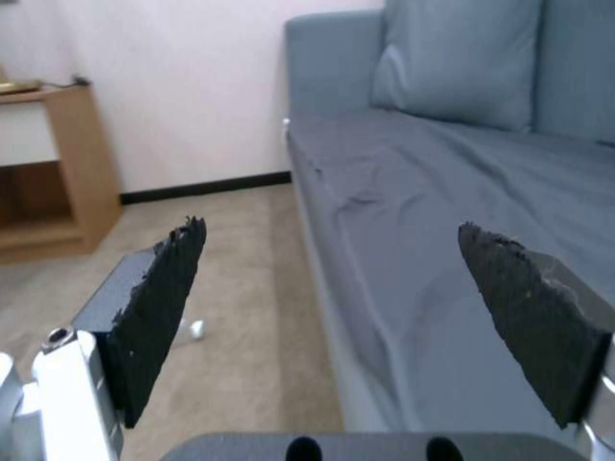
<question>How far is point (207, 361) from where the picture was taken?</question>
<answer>29.3 in.</answer>
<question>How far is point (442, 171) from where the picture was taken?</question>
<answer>25.0 in.</answer>
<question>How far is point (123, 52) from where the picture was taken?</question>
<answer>51.9 in.</answer>
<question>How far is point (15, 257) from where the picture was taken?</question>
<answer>45.2 in.</answer>
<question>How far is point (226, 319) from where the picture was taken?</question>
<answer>33.7 in.</answer>
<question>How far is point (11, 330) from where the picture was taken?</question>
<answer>34.1 in.</answer>
